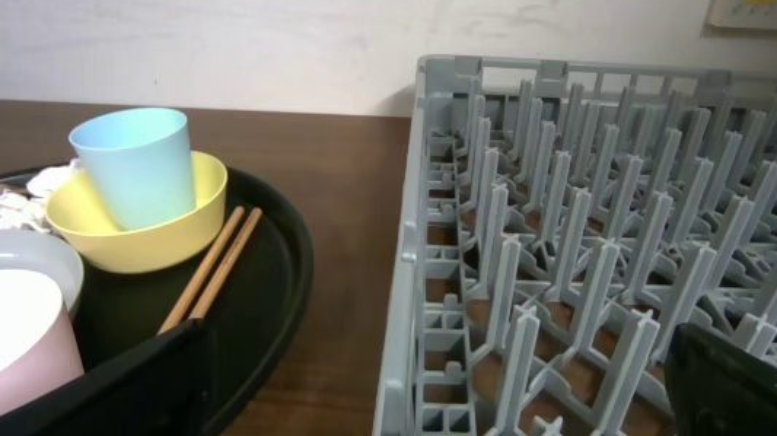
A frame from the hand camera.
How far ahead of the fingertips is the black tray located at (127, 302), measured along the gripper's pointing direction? Around 181 mm forward.
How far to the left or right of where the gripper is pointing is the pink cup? About 272 mm to the left.
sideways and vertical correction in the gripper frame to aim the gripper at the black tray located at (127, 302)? Shift 214 mm to the left and 143 mm down.
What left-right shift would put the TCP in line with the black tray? 214 mm to the left, more or less.
